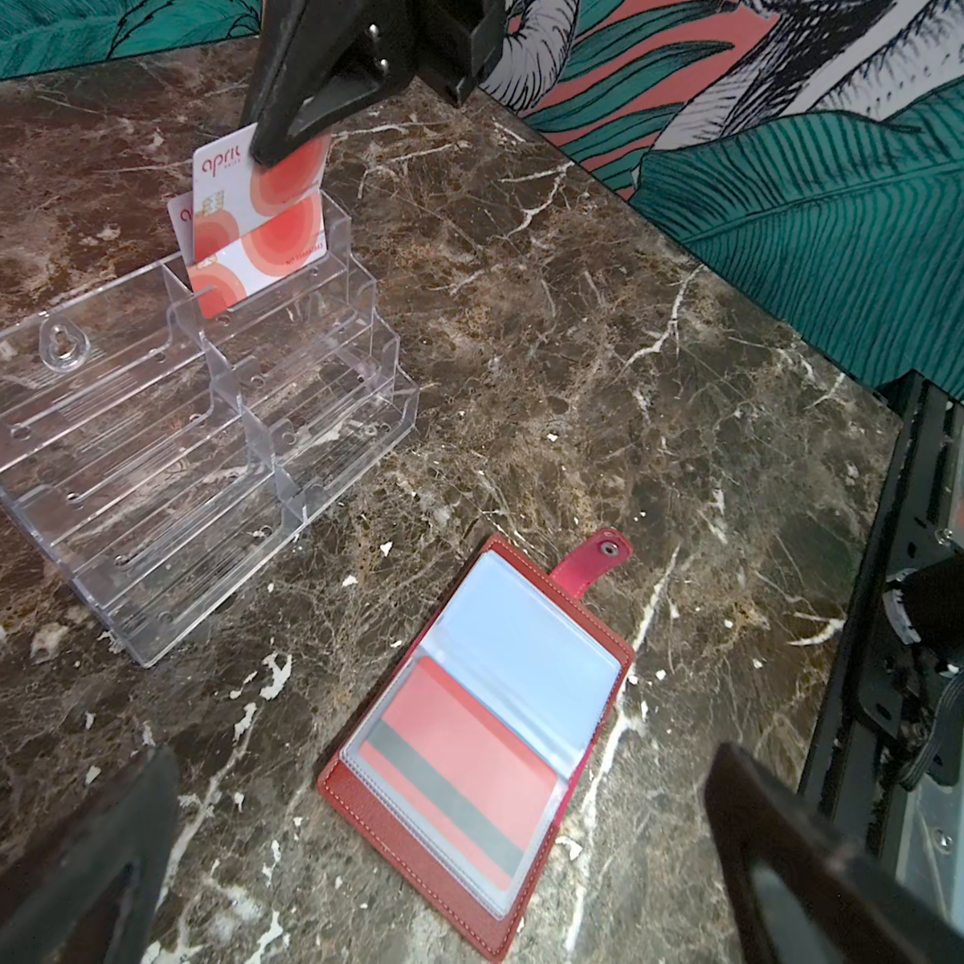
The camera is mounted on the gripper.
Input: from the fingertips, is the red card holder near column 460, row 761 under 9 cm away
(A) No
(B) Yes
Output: (A) No
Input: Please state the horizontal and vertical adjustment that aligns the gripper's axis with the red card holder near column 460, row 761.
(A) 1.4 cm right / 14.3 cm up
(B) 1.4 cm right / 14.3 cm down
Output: (B) 1.4 cm right / 14.3 cm down
